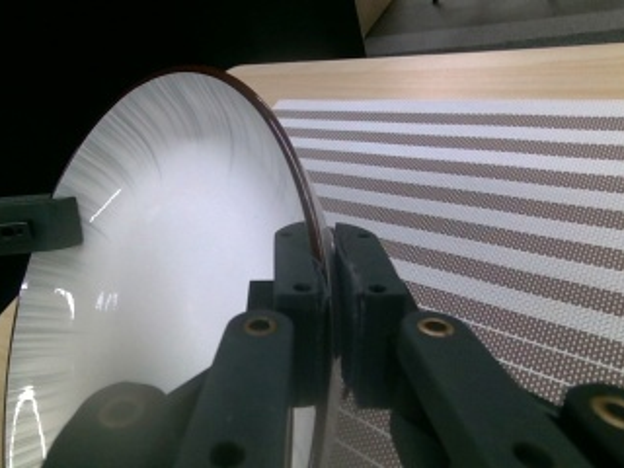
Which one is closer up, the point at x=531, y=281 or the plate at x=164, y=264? plate at x=164, y=264
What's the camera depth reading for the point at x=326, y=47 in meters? 1.358
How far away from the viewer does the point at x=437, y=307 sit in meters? 0.217
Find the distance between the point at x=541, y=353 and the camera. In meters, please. 0.187
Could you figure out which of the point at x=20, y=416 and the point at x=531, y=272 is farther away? point at x=531, y=272
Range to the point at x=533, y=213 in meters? 0.229
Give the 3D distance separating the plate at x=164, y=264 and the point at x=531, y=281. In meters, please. 0.170
